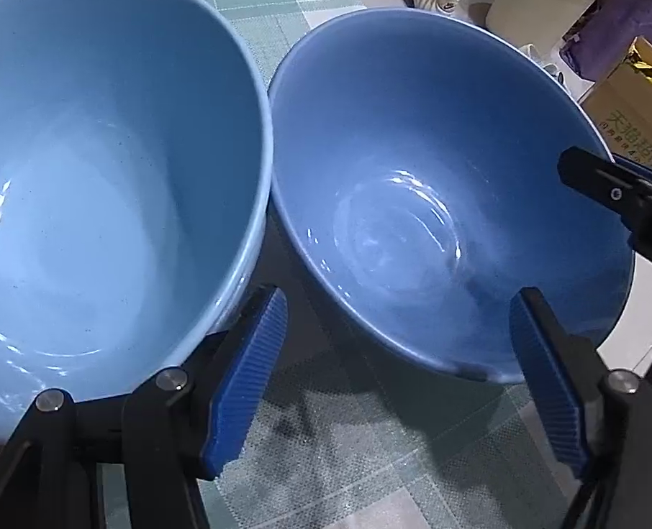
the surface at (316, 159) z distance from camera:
20.5 centimetres
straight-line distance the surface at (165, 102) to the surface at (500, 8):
146.3 centimetres
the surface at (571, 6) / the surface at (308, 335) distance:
139.4 centimetres
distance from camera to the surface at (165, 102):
19.9 centimetres
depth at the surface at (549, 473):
22.8 centimetres
